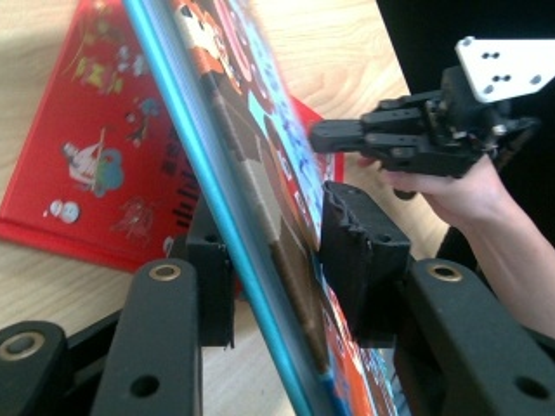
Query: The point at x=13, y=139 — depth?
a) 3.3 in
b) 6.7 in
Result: b
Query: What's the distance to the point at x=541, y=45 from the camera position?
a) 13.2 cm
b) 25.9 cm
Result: b
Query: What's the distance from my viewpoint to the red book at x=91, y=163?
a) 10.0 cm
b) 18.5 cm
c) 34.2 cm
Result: b
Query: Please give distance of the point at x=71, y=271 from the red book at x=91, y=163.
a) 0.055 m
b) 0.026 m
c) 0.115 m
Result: a
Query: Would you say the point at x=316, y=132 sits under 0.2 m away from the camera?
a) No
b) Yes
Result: a
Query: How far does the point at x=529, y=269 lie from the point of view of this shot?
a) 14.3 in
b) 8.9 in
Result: a
